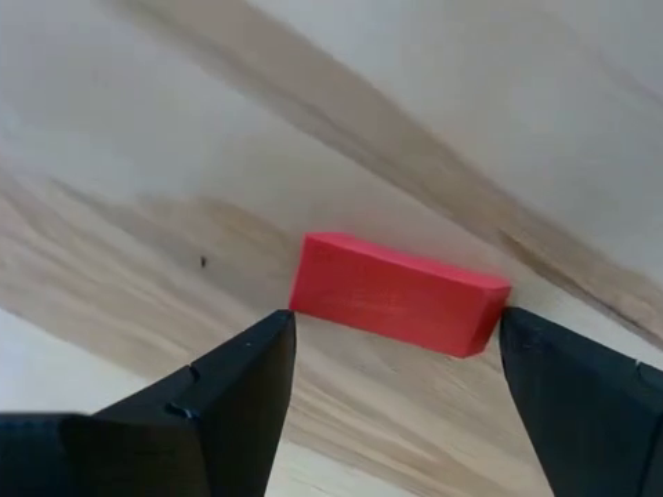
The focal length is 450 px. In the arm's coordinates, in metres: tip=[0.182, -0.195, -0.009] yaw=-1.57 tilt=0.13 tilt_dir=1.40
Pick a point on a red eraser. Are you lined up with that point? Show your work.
Red eraser: at (397, 297)
Spot straight below the gripper: (399, 330)
Error right in the picture: about -0.001 m
Error up in the picture: about 0.012 m
Picture right, in the arm's axes = (cos(yaw), sin(yaw)) = (cos(-1.57), sin(-1.57)) = (0.001, -1.000)
Picture up, in the arm's axes = (-sin(yaw), cos(yaw)) = (1.000, 0.001)
Move = error right * picture right + error up * picture up = -0.001 * (0.001, -1.000) + 0.012 * (1.000, 0.001) = (0.012, 0.001) m
Target = tip + move = (0.182, -0.195) + (0.012, 0.001) = (0.194, -0.194) m
Distance to move = sqrt(0.012^2 + 0.001^2) = 0.012 m
Lined up (within 0.02 m)? 0.012 < 0.02, so yes
